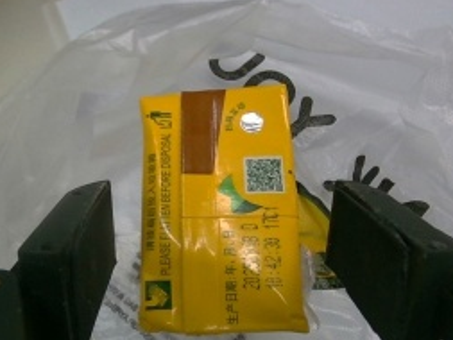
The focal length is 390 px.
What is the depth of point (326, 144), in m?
0.203
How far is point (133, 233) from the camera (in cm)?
20.2
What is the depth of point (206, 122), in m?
0.103
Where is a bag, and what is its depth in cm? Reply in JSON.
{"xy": [407, 126], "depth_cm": 16.2}
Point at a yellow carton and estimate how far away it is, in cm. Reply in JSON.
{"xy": [221, 280], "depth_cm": 9.2}
